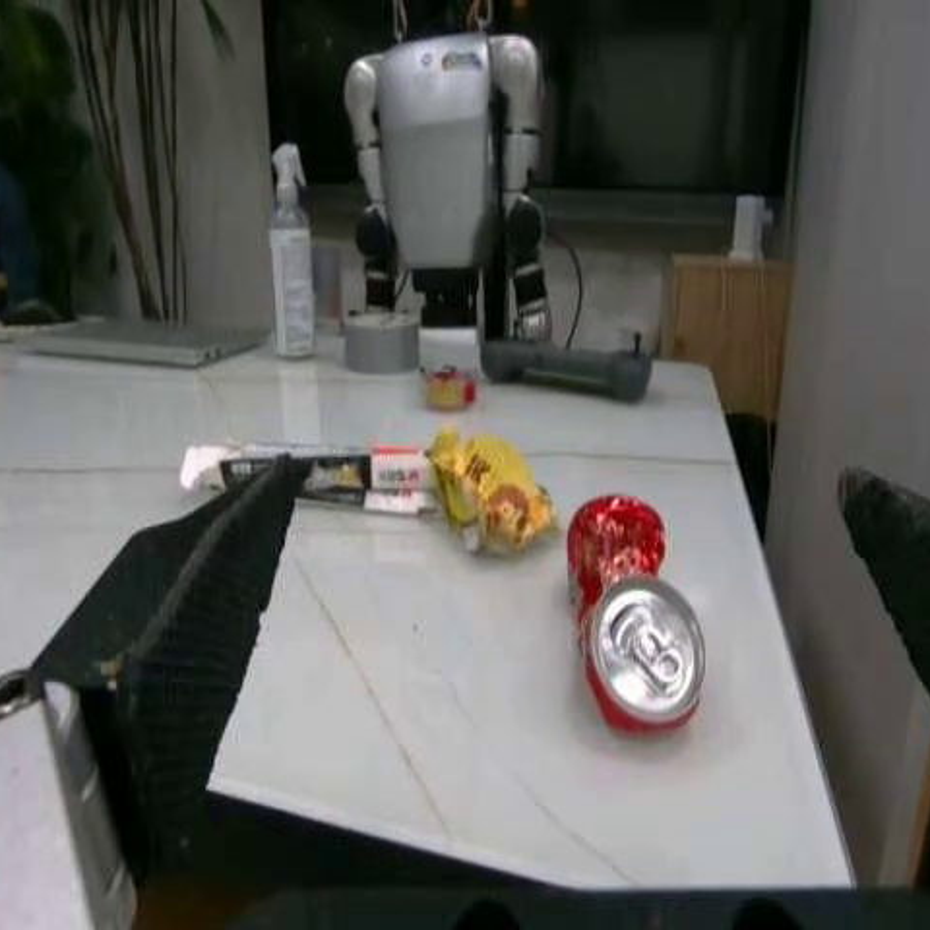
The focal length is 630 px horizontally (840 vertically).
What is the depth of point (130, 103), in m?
2.590
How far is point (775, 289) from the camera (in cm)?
206.7
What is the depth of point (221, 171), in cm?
279.2
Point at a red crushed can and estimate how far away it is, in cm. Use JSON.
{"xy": [640, 630], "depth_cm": 28.8}
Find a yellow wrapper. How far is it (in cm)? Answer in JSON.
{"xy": [496, 504], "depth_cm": 44.2}
